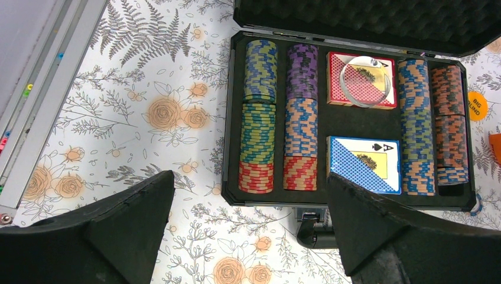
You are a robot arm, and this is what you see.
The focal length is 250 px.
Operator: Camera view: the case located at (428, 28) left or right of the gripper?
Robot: right
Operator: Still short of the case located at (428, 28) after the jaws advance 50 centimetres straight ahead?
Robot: no
